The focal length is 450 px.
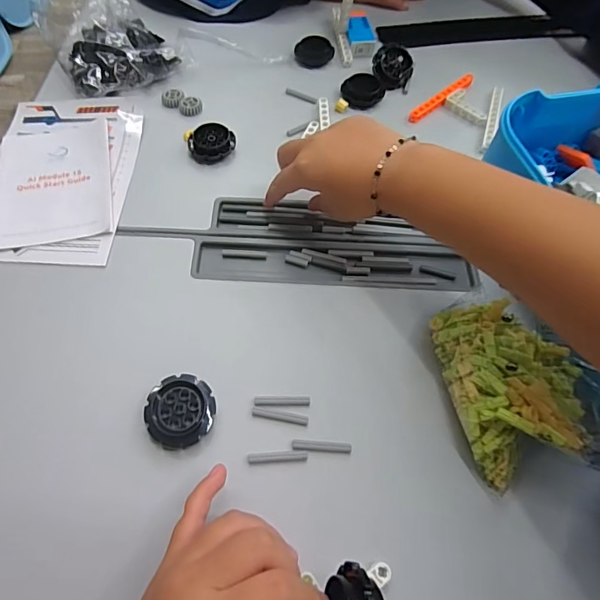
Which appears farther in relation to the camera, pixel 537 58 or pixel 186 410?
pixel 537 58

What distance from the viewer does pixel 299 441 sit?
0.32 m

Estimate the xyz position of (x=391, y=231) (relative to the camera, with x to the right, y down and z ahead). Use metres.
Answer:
(0.080, -0.064, 0.412)

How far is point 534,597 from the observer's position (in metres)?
0.30

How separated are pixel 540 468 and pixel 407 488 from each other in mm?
91

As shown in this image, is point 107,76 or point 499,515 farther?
point 107,76

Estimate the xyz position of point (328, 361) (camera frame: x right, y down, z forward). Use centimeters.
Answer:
(1.9, 4.5, 35.0)

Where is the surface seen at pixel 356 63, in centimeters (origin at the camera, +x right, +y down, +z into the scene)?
(6.6, -28.6, 52.2)

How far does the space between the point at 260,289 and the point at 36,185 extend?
0.24 meters

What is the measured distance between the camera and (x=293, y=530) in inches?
11.65

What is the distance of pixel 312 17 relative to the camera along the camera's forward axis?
1.870ft

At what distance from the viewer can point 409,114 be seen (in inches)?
19.04

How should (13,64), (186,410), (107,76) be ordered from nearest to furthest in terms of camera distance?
(186,410) → (107,76) → (13,64)

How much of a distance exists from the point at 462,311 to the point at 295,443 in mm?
154

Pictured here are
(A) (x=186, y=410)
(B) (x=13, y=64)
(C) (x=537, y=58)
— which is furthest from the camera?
(B) (x=13, y=64)

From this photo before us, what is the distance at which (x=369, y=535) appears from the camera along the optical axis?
30.3cm

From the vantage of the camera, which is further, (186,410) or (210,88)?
(210,88)

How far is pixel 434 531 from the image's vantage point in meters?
0.31

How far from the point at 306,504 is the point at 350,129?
0.26m

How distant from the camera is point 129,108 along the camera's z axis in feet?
1.46

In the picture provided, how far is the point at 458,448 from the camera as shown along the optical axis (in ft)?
1.09

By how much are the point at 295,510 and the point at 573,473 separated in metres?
0.19

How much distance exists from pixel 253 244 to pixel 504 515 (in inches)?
10.43
